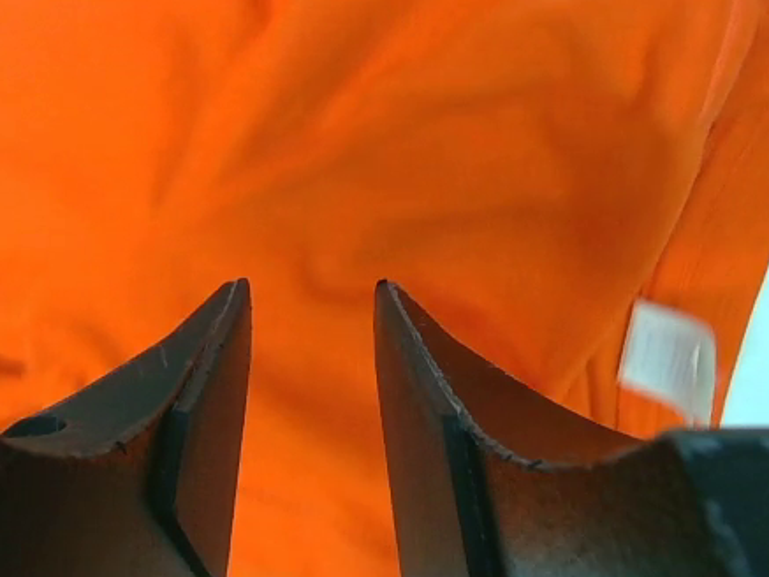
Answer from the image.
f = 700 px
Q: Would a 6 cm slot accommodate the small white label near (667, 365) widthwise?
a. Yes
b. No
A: a
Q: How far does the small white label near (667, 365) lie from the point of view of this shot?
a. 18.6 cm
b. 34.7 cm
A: a
